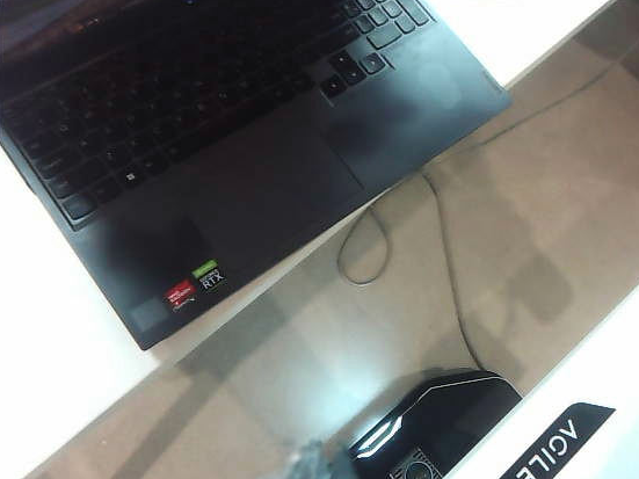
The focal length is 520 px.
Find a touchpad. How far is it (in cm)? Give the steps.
Position in the image: (271, 179)
Endpoints: (198, 227), (328, 147)
Size in the image = √((328 − 198)² + (227 − 147)²) = 153 px
True size ≈ 11.8 cm
Depth = focal length × true size ÷ size in the image = 520 × 11.8 ÷ 153 = 40.1 cm
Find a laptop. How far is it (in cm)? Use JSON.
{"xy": [195, 120], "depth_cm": 41.0}
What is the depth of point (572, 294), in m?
1.28
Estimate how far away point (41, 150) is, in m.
0.39
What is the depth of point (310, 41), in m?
0.45
